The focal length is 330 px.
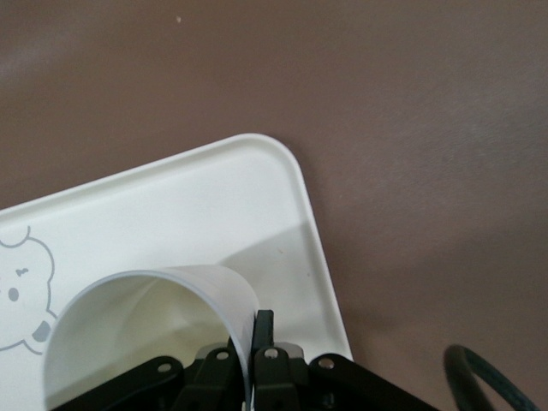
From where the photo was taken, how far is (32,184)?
0.236 m

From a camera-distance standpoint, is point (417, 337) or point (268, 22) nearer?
point (417, 337)

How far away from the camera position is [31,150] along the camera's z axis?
0.780 feet

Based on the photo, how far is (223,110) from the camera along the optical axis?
0.219 metres

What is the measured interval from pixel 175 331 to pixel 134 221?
3.07 inches

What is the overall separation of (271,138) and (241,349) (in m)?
0.125

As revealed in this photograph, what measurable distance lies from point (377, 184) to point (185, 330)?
147 mm

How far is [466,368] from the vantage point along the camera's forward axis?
0.191 m

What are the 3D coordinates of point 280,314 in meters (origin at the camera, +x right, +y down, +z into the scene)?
(0.003, 0.067, 0.207)

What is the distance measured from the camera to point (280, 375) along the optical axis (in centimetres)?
10.3

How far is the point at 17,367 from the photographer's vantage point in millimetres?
230

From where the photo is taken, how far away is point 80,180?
23.2 centimetres

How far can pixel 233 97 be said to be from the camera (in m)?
0.219

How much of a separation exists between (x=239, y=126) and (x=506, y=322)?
0.656ft

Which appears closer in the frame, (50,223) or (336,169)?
(336,169)

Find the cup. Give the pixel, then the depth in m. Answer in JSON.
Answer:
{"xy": [145, 330], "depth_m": 0.178}

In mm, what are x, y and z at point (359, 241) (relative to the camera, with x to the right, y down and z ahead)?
(51, 21, 204)

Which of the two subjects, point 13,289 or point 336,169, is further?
point 13,289
